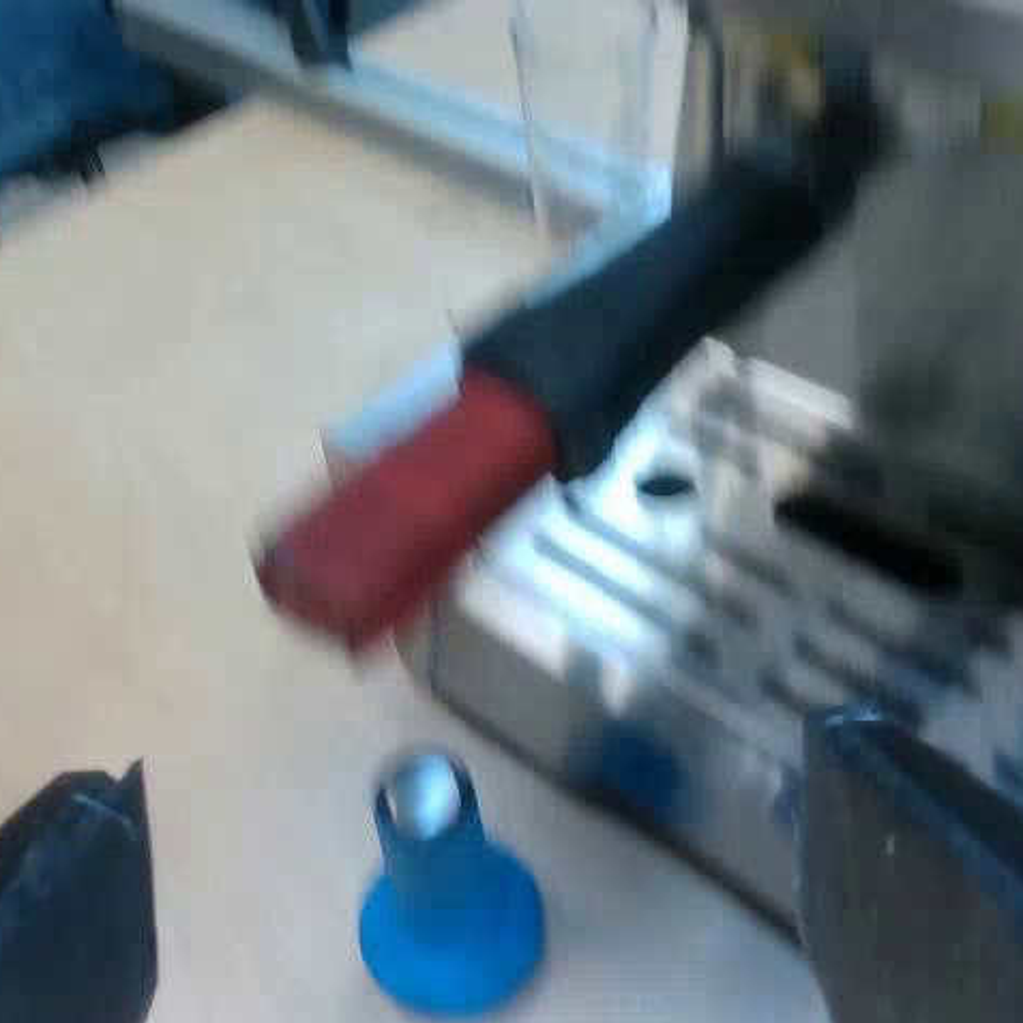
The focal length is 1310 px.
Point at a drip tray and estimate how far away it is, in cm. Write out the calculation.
Position in the image: (753, 573)
Edge pixels: (695, 857), (933, 470)
Span in pixels = sqrt((933 - 695)^2 + (857 - 470)^2) = 454 px
Physical span: about 13.3 cm
Distance from the camera = focal length * physical span / span in pixels = 1310 * 13.3 / 454 = 38.4 cm
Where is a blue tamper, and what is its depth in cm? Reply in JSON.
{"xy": [453, 921], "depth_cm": 33.2}
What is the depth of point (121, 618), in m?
0.46
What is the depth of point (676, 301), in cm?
22.8
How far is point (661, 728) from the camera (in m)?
0.34
